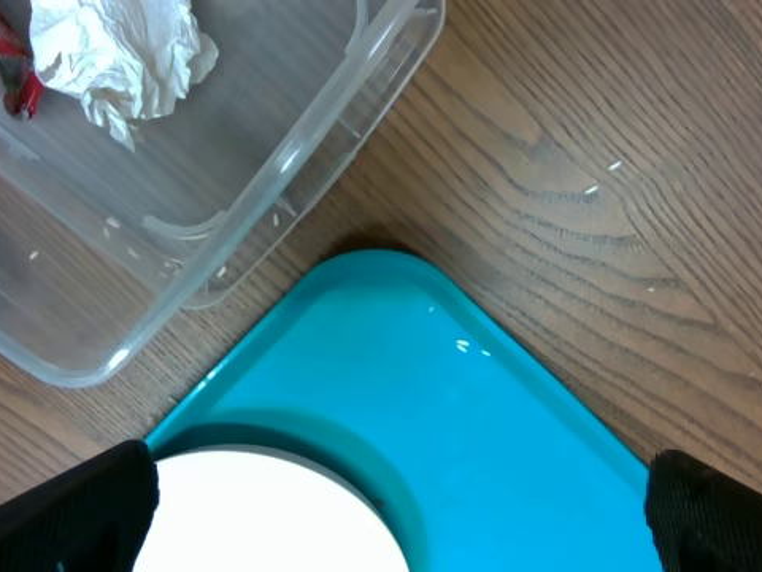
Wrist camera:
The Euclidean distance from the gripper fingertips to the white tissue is 181 millimeters.
